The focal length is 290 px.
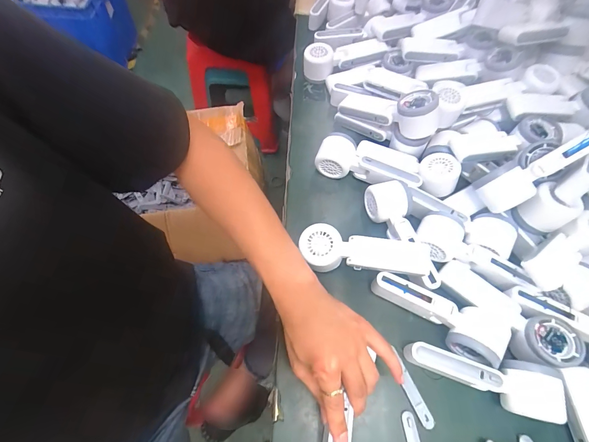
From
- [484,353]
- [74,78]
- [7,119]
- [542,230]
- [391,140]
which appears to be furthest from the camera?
[391,140]

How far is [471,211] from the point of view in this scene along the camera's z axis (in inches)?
17.68

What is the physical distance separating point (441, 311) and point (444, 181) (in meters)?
0.19

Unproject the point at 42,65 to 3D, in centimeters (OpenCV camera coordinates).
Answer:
(-17.7, -11.0, 20.7)

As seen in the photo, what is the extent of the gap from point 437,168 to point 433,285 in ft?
0.57

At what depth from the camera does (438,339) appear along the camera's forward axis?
15.20 inches

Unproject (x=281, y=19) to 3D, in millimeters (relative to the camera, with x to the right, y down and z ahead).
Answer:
(-31, -489, 711)

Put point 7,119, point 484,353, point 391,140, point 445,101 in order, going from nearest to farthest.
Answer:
point 7,119 → point 484,353 → point 445,101 → point 391,140

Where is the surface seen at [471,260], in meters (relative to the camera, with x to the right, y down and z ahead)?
(0.244, 0.054, 0.405)

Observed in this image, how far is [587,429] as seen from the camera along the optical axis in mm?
328

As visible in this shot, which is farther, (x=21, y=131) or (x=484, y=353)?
(x=484, y=353)

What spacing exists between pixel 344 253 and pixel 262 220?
0.12 metres

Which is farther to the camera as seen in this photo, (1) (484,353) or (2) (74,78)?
(1) (484,353)

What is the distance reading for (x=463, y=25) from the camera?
1.679 ft

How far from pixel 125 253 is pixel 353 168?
336mm

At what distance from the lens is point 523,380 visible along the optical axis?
0.33 meters

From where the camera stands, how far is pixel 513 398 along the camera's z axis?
334mm

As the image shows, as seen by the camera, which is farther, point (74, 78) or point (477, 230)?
point (477, 230)

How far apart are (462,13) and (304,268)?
1.733 ft

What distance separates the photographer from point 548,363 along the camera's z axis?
0.33m

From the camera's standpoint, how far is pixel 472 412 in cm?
35.1

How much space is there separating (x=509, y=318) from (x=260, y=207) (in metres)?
0.34

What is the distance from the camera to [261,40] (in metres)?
0.83
